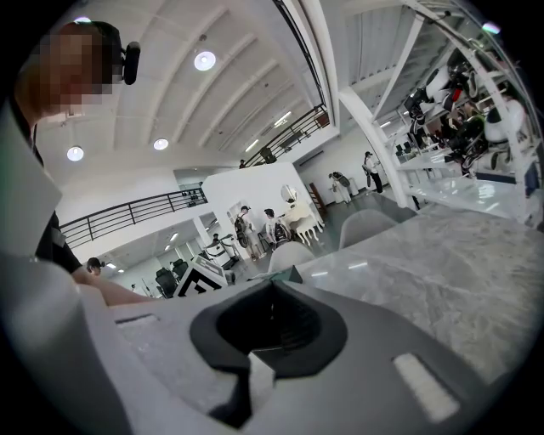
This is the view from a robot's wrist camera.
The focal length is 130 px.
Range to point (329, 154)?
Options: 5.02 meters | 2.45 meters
5.02 meters
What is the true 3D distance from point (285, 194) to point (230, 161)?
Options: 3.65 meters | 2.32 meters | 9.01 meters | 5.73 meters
5.73 meters
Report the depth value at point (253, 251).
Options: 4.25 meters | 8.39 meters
4.25 meters
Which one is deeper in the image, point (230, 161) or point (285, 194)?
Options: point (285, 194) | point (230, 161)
point (230, 161)
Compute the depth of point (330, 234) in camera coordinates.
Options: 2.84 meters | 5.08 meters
2.84 meters
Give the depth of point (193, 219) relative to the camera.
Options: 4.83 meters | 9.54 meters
4.83 meters
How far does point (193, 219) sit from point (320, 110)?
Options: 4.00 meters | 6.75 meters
6.75 meters
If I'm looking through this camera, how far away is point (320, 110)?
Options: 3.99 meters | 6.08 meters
3.99 meters
